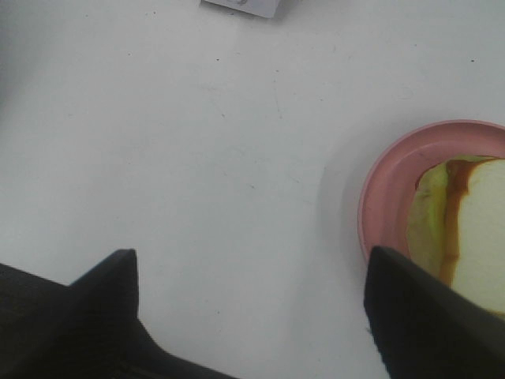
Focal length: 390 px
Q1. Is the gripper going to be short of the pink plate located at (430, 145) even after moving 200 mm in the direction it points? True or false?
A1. True

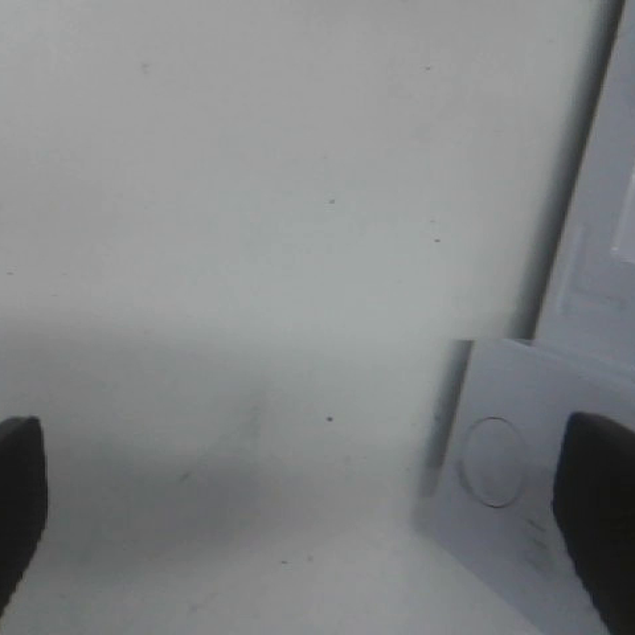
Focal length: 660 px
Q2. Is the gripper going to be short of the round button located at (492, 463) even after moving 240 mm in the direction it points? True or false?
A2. False

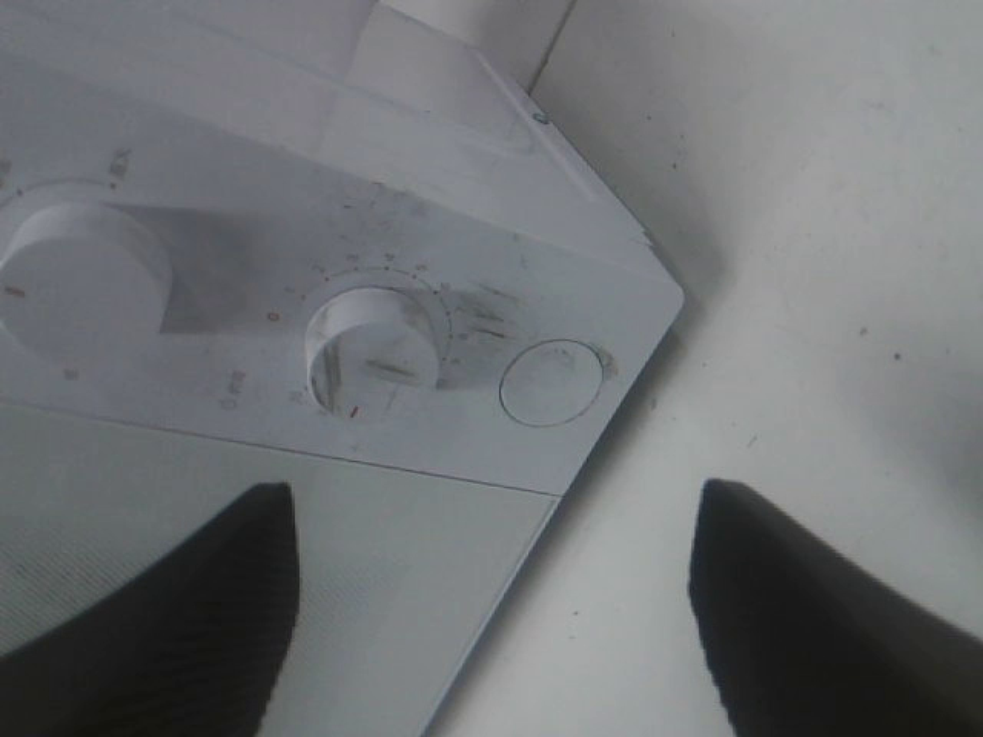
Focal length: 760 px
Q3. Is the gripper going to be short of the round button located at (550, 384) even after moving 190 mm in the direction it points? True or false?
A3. False

